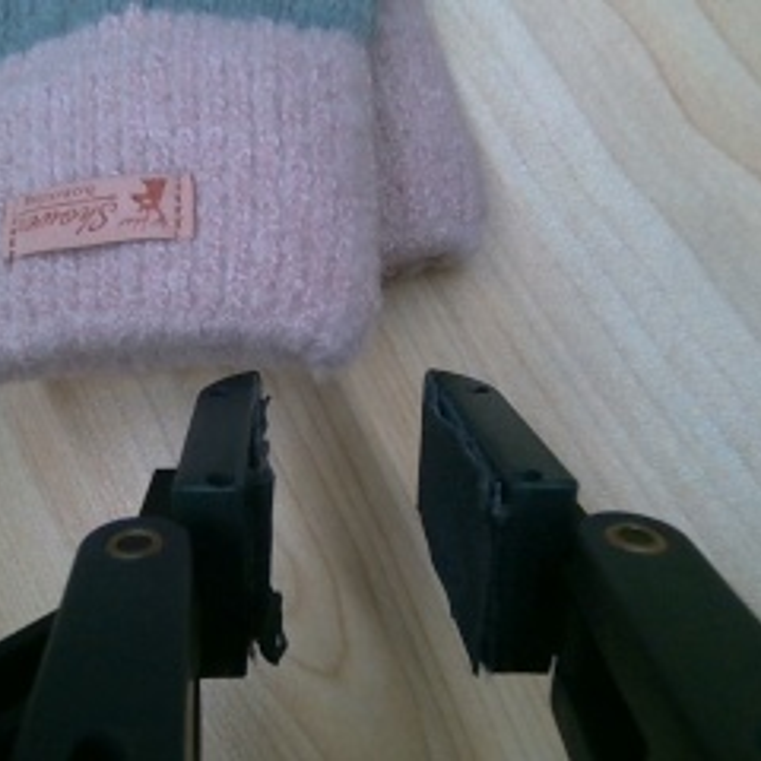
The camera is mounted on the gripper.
the small pink label at (96,217) end-to-end length - 3.2 cm
estimated 3D distance, the cuff hem at (137,337) to the small pink label at (96,217) - 2.0 cm
the cuff hem at (137,337) depth - 10.8 cm
